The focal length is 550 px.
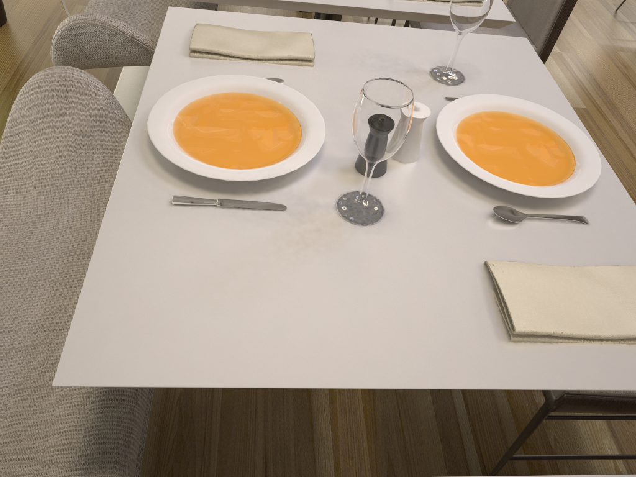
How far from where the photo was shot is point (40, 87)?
4.06 ft

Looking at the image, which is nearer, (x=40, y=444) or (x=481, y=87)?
(x=40, y=444)

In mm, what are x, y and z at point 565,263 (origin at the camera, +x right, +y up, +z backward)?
(403, -78, -896)

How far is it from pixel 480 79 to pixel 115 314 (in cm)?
96

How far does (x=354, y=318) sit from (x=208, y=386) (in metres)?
0.22

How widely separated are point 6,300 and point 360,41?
3.16 feet

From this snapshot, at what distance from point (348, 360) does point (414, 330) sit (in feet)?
0.36

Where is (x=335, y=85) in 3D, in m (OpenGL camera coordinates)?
(0.04, 0.28, -1.19)

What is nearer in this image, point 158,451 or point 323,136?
point 323,136

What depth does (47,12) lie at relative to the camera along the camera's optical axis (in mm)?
2784

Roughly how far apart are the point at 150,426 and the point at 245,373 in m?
0.84

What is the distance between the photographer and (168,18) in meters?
1.32

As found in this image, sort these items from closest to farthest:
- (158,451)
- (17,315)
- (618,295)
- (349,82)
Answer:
1. (618,295)
2. (17,315)
3. (349,82)
4. (158,451)

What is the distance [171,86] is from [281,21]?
394 millimetres

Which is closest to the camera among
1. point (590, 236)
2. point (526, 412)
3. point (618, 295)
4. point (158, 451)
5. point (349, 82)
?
point (618, 295)

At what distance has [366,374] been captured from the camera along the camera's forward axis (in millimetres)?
712

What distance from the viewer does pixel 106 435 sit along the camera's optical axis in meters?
0.86

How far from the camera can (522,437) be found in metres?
1.22

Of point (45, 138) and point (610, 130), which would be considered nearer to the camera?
point (45, 138)

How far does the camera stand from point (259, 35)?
4.24ft

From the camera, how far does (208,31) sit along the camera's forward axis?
125cm

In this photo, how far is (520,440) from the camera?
123cm

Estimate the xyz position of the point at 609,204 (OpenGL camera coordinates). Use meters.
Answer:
(0.54, 0.02, -1.02)
